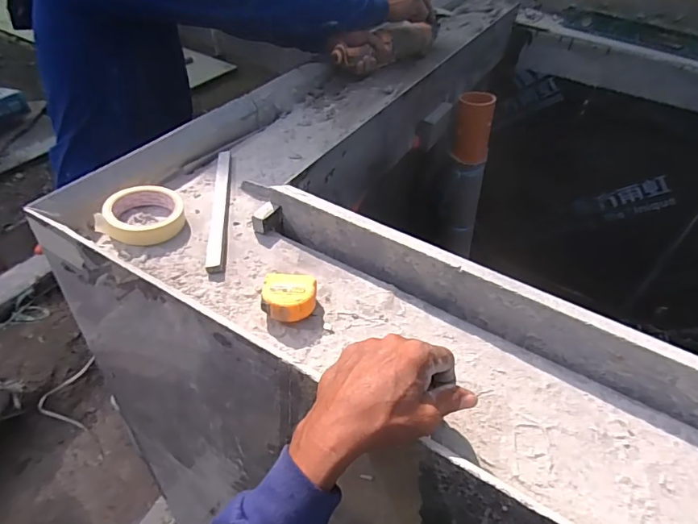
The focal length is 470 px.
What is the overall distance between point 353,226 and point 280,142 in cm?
30.2

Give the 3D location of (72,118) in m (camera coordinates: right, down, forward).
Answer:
(-0.552, -0.287, 0.927)

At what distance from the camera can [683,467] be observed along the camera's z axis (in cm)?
43.0

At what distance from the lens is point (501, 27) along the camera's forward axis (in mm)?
1274

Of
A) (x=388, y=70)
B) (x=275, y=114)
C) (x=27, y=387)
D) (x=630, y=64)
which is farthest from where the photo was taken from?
(x=27, y=387)

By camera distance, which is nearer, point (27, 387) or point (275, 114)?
point (275, 114)

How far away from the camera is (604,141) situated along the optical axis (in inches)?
58.14

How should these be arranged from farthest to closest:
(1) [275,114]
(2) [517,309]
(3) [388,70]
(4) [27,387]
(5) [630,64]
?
(4) [27,387] > (5) [630,64] > (3) [388,70] > (1) [275,114] > (2) [517,309]

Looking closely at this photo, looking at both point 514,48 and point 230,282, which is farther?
point 514,48

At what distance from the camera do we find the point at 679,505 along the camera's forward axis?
0.41 m

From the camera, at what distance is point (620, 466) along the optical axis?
16.78 inches

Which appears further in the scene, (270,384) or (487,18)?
(487,18)

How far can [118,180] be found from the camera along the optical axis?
0.62 metres

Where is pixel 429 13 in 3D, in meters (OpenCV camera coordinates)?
(0.170, -0.528, 0.988)

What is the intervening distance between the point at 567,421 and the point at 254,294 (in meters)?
0.35

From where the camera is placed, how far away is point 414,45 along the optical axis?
105.5cm

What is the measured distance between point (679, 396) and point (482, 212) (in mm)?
1346

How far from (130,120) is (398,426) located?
2.978 ft

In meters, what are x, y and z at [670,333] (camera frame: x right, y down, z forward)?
(1.127, 0.250, 1.632)

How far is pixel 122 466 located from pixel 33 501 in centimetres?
24.9

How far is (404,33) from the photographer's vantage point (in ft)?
3.37

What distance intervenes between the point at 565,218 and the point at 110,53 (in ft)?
4.87

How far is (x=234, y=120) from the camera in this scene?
0.78 m
